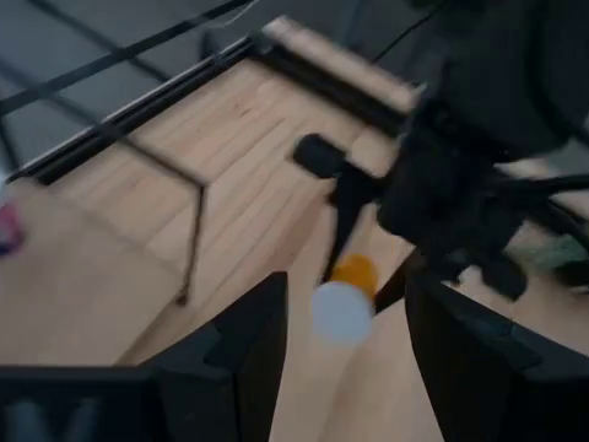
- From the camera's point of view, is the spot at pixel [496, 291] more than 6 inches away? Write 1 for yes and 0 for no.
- 1
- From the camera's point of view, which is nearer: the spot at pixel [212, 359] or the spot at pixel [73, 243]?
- the spot at pixel [212, 359]
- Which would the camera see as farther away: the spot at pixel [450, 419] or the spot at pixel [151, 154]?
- the spot at pixel [151, 154]
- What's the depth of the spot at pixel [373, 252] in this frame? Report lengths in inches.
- about 20.5 inches
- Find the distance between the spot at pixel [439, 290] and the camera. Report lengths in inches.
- about 3.6 inches
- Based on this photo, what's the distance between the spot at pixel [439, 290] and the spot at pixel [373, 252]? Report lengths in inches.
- about 17.1 inches
